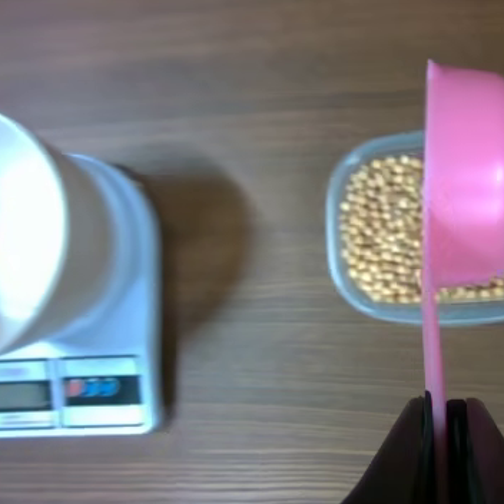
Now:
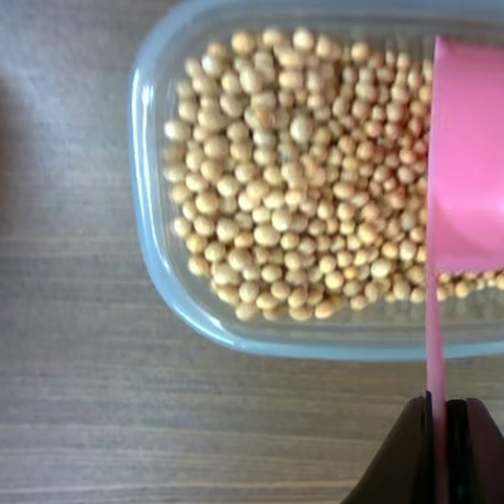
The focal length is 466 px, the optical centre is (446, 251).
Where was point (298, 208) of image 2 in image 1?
[403, 241]
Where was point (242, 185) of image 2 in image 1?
[376, 230]
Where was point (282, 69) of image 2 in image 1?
[396, 174]
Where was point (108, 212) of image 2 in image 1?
[295, 269]
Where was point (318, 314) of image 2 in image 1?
[415, 299]
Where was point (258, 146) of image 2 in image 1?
[384, 211]
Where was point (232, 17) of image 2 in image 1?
[372, 154]
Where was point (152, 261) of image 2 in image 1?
[333, 269]
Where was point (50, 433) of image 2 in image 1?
[252, 411]
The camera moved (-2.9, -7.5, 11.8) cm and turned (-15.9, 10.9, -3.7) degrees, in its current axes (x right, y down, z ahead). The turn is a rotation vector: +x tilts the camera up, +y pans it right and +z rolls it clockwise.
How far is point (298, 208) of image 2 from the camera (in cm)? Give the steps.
Match in image 1: (403, 241)
Lens distortion: small
Without the rotation = (403, 241) rotated by (15.9, -10.9, 3.7) degrees = (311, 98)
Shift in y = 98 - 208 = -110 px
Pixels from centre = 98 - 251 = -153 px
Depth = (focal length * move down - pixels from centre * move ahead) / shift = (466 * (-7.5) - (-153) * 11.8) / (-110) = (-3495 - (-1805.4)) / (-110) = -1689.6 / (-110) = 15.4 cm
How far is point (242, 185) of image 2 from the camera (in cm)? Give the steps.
Match in image 1: (376, 230)
Lens distortion: small
Without the rotation = (376, 230) rotated by (15.9, -10.9, 3.7) degrees = (280, 82)
Shift in y = 82 - 185 = -103 px
Pixels from centre = 82 - 251 = -169 px
Depth = (focal length * move down - pixels from centre * move ahead) / shift = (466 * (-7.5) - (-169) * 11.8) / (-103) = (-3495 - (-1994.2)) / (-103) = -1500.8 / (-103) = 14.6 cm
